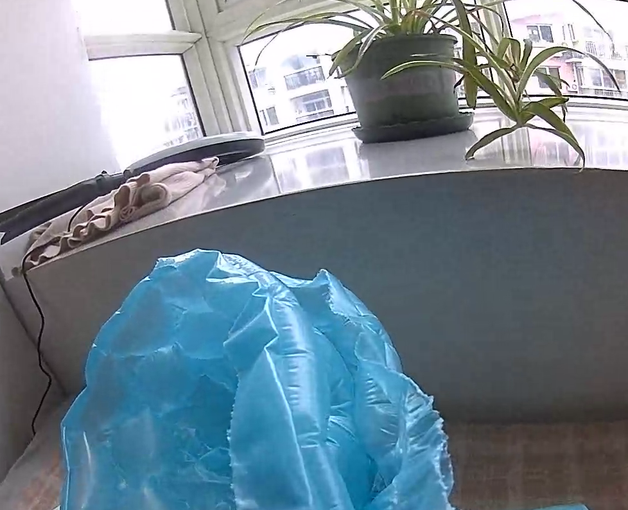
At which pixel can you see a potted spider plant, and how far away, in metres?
(404,79), 0.397 metres

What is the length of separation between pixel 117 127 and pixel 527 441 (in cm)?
84.8

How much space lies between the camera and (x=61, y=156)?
0.548 metres

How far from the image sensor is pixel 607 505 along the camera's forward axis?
15.4cm

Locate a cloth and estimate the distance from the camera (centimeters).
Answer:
[122, 208], 38.8 centimeters

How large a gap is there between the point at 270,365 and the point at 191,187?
408 millimetres

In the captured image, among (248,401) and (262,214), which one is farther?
(262,214)

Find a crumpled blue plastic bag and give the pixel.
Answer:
(225, 426)

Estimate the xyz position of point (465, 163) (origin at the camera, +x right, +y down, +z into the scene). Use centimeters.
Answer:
(9.3, -6.1, 23.2)

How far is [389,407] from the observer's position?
79 mm

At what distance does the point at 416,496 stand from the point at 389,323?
20.6 centimetres

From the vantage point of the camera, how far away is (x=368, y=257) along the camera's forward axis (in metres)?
0.255

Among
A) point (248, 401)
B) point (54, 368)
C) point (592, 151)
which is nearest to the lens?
point (248, 401)

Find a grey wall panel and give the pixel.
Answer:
(520, 298)

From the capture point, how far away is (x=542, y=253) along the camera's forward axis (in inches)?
8.32

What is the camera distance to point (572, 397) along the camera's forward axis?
0.228 meters

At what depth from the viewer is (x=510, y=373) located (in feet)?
0.795

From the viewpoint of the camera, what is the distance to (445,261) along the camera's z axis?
0.236 meters

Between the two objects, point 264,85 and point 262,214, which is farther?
point 264,85

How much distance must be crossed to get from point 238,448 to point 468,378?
23.1 centimetres

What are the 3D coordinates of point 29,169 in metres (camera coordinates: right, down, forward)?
(-0.433, -0.160, 0.488)
